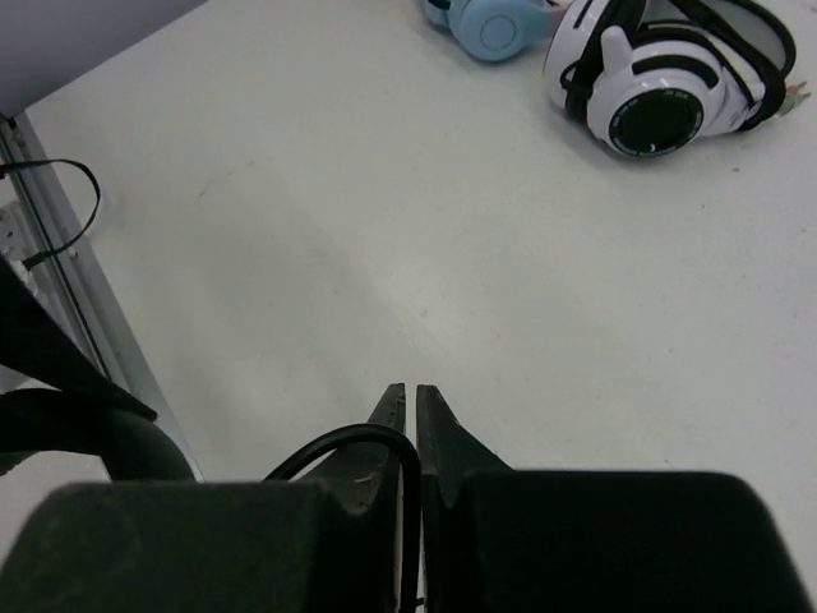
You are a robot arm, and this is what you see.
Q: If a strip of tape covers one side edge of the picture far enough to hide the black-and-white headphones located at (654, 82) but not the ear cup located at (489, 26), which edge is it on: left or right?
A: right
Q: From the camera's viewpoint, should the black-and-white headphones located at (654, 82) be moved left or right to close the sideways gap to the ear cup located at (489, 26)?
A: left
